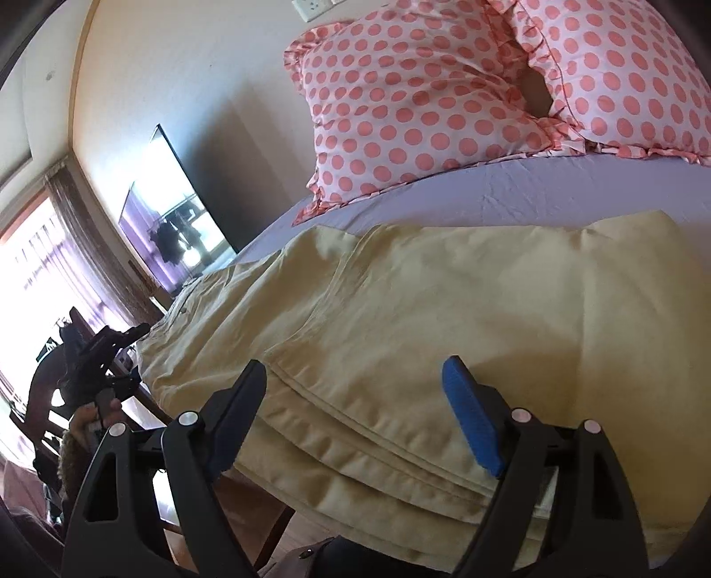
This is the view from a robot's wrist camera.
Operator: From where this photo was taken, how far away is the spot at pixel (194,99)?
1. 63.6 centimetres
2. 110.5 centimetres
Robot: 1
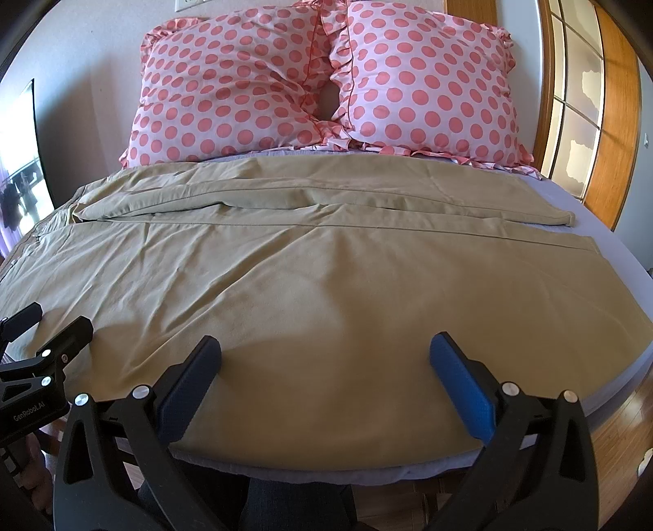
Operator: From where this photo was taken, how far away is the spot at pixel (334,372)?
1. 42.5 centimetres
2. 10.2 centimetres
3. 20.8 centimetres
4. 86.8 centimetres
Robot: 2
